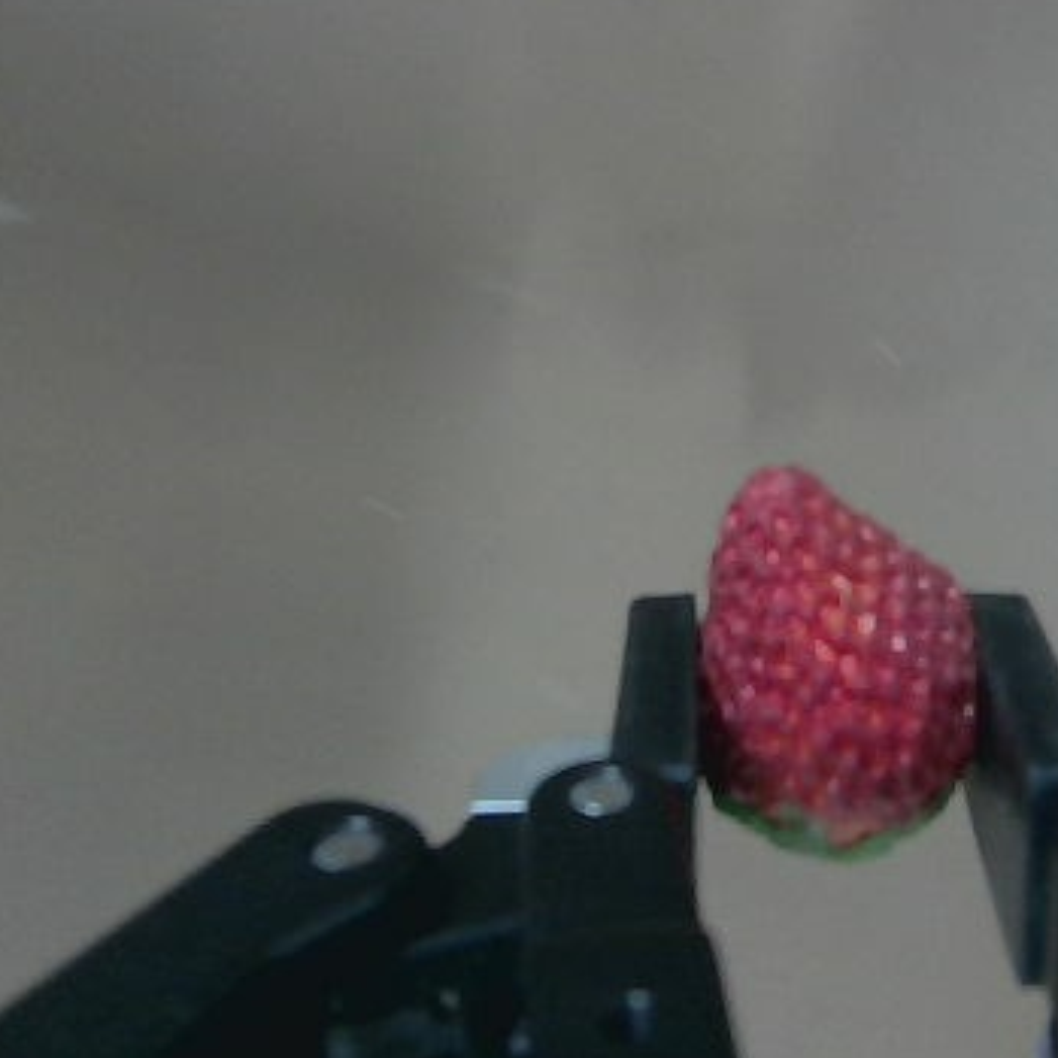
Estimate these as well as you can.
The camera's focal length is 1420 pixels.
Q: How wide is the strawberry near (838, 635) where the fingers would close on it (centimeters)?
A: Looks like 2.7cm.
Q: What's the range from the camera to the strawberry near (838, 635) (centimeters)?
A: I'd estimate 13.5cm.
